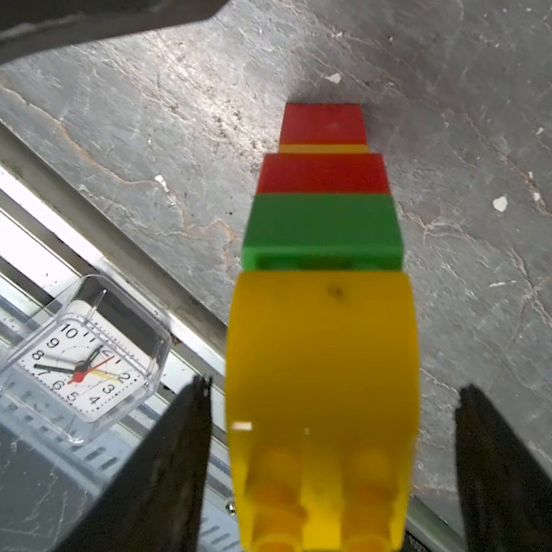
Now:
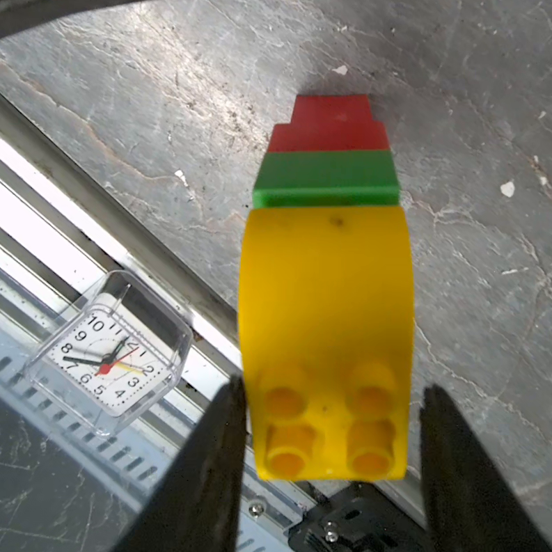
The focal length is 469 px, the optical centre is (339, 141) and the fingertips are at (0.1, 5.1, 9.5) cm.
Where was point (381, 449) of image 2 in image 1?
[376, 535]
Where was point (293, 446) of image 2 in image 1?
[283, 534]
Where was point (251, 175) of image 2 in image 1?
[237, 185]
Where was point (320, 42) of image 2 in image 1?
[313, 48]
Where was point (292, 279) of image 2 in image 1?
[285, 356]
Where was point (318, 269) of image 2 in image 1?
[315, 346]
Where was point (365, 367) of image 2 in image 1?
[362, 455]
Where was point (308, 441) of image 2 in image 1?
[299, 525]
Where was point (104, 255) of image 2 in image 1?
[77, 258]
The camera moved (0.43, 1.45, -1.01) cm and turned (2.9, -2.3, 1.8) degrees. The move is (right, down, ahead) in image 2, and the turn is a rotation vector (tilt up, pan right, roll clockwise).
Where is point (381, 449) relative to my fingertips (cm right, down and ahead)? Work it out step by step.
Match in image 1: (376, 535)
Lens distortion: small
With the camera's turn undone = (376, 535) rotated by (-2.9, 2.3, -1.8) degrees = (411, 578)
Disparity in y = 578 - 449 = 129 px
Pixels from centre = 578 - 141 = 437 px
Depth = (focal length * move down - pixels from centre * move ahead) / disparity = (469 * 1.45 - 437 * (-1.01)) / 129 = (680.05 - (-441.37)) / 129 = 1121.42 / 129 = 8.7 cm
Right of the camera ≈ 0.8 cm
Down from the camera ≈ 5.3 cm
From the fingertips = (right, down, depth) - fingertips = (0.8, 5.3, 8.7) - (0.1, 5.1, 9.5) = (0.7, 0.2, -0.8) cm
Between the fingers? yes
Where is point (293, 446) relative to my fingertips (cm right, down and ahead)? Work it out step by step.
Match in image 1: (283, 534)
Lens distortion: small
With the camera's turn undone = (283, 534) rotated by (-2.9, 2.3, -1.8) degrees = (313, 576)
Disparity in y = 576 - 446 = 130 px
Pixels from centre = 576 - 141 = 435 px
Depth = (focal length * move down - pixels from centre * move ahead) / disparity = (469 * 1.45 - 435 * (-1.01)) / 130 = (680.05 - (-439.35)) / 130 = 1119.4 / 130 = 8.6 cm
Right of the camera ≈ -0.8 cm
Down from the camera ≈ 5.2 cm
From the fingertips = (right, down, depth) - fingertips = (-0.8, 5.2, 8.6) - (0.1, 5.1, 9.5) = (-0.9, 0.1, -0.9) cm
Between the fingers? yes
